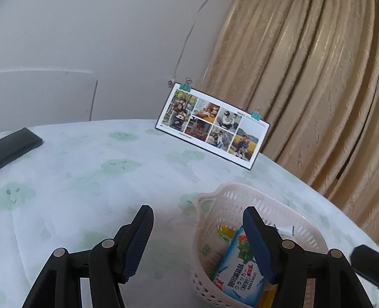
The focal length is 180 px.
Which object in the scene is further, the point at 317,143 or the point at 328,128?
the point at 317,143

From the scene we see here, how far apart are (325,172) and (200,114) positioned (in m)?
0.750

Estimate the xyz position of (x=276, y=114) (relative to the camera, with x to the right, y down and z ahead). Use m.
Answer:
(0.469, -0.222, 0.867)

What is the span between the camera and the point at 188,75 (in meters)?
1.092

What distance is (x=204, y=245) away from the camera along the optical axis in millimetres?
159

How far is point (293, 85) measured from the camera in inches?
30.92

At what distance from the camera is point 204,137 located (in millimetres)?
474

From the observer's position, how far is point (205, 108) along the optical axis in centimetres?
46.9

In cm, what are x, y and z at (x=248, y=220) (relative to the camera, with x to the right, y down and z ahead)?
(3.6, 4.1, 10.0)

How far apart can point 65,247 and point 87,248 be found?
0.077 feet

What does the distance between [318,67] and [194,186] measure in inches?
35.14

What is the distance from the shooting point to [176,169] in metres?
0.335

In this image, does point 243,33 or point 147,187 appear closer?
point 147,187

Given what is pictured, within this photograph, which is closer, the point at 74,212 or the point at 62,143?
the point at 74,212

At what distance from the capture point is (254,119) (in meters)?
0.458

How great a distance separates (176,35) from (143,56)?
24.2cm

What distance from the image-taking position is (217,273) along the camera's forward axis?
122mm
